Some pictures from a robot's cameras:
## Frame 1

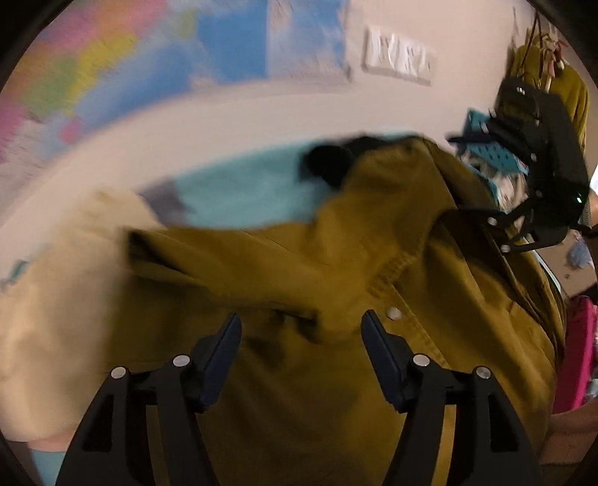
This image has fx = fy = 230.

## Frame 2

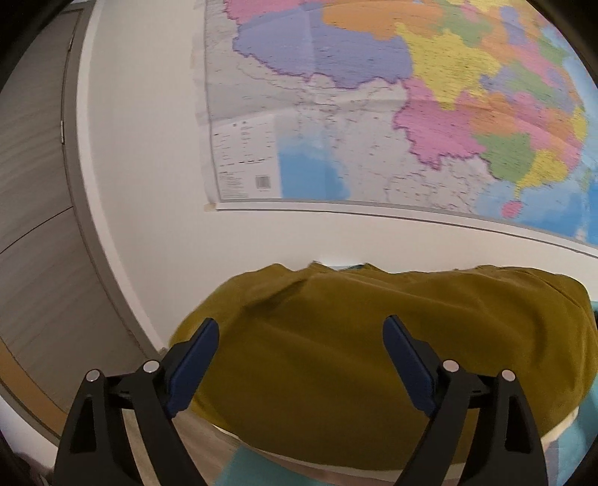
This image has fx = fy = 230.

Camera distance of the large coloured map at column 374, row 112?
249 mm

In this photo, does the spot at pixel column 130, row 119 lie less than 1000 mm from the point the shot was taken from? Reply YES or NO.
YES

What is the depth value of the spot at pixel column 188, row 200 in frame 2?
458 mm

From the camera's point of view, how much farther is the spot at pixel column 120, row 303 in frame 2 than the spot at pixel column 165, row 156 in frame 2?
407 mm

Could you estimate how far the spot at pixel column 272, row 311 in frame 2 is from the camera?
242 mm

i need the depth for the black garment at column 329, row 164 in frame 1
341 mm

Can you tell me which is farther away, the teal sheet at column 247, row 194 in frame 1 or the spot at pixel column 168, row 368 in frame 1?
the teal sheet at column 247, row 194 in frame 1

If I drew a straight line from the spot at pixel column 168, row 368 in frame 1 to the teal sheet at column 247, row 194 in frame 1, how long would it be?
306 mm

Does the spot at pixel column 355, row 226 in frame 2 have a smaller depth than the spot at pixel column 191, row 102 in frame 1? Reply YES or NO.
NO

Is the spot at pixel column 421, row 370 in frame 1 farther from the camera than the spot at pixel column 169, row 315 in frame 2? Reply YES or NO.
NO

